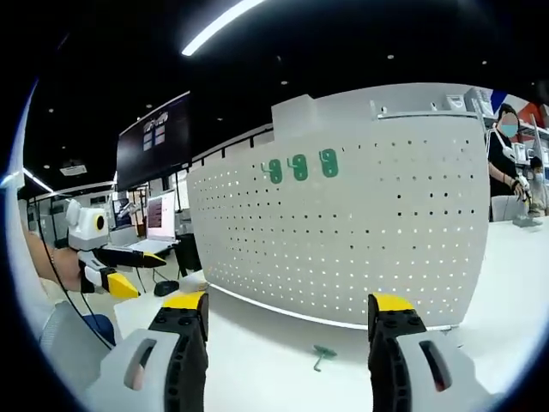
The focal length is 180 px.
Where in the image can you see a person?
(506, 163)

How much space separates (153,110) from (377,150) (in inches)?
38.02

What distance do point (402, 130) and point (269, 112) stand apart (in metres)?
3.495

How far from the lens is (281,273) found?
361 millimetres

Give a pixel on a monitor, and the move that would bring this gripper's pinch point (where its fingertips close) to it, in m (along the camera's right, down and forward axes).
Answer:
(153,151), offset (-0.612, -0.324, 0.504)

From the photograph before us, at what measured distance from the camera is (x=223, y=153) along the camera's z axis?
4394mm

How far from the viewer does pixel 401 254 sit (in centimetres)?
23.3

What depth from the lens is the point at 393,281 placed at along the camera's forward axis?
0.244 metres

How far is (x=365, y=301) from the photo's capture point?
0.274m

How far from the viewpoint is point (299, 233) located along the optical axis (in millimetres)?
324

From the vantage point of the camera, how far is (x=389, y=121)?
8.33 inches

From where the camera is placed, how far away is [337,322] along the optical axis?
12.23 inches

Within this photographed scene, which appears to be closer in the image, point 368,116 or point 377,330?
point 377,330

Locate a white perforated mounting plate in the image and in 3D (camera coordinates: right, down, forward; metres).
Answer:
[360,232], at (0.117, 0.033, 0.265)

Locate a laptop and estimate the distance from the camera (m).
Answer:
(154,232), 0.778 m

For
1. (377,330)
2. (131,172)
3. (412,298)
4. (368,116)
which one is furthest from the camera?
(368,116)

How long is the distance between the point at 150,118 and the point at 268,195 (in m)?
0.798

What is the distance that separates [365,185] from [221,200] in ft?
1.064

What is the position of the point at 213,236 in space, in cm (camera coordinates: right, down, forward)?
(-19.9, 7.1, 47.0)

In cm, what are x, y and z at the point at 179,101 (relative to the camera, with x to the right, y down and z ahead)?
(-46.0, -47.6, 58.7)

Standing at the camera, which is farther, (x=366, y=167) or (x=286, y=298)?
(x=286, y=298)
